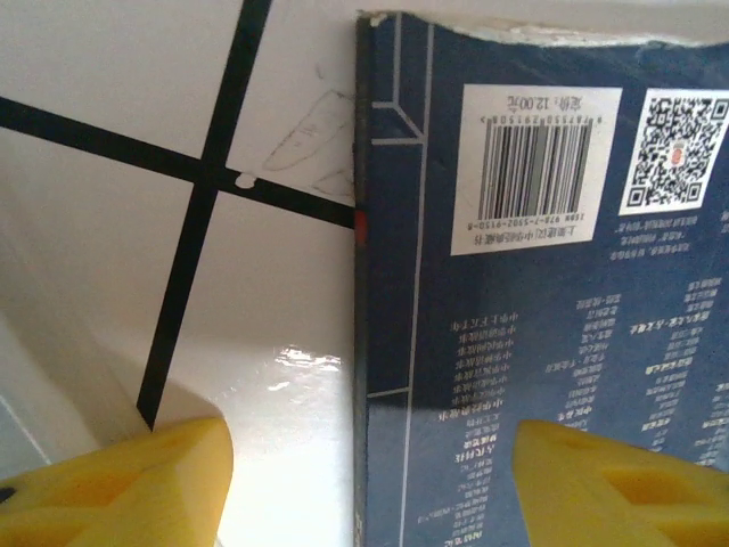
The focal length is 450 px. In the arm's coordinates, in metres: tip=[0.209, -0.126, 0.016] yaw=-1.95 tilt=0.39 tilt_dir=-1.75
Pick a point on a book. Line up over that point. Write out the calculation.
Book: pixel (542, 168)
Where the gripper would land: (367, 437)
Offset right in the picture: about 0.034 m
Offset up in the picture: about 0.055 m
Picture right, in the arm's axes = (cos(yaw), sin(yaw)) = (cos(-1.95), sin(-1.95)) = (-0.370, -0.929)
Picture up, in the arm's axes = (-sin(yaw), cos(yaw)) = (0.929, -0.370)
Move = offset right * picture right + offset up * picture up = 0.034 * (-0.370, -0.929) + 0.055 * (0.929, -0.370) = (0.039, -0.052) m
Goal = tip + move = (0.209, -0.126) + (0.039, -0.052) = (0.248, -0.178) m
Length of the move = sqrt(0.039^2 + (-0.052)^2) = 0.065 m
Lined up to begin with (within 0.02 m)? 0.065 >= 0.02, so no
